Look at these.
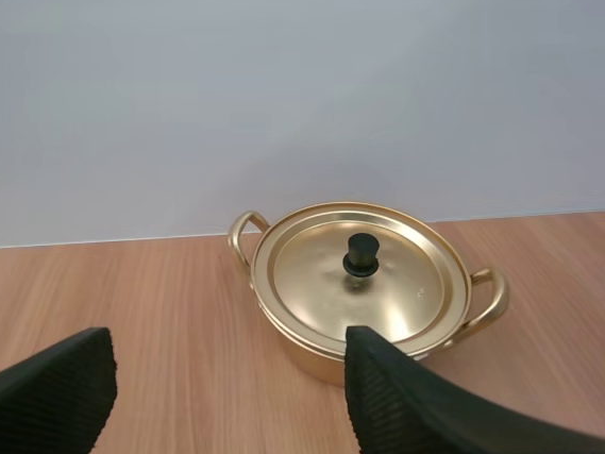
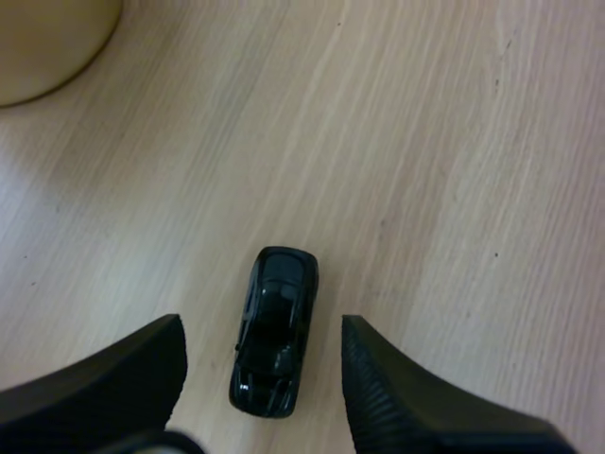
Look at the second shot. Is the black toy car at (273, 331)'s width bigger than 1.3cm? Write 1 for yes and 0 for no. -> 1
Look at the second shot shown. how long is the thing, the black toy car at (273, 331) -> Roughly 6.5cm
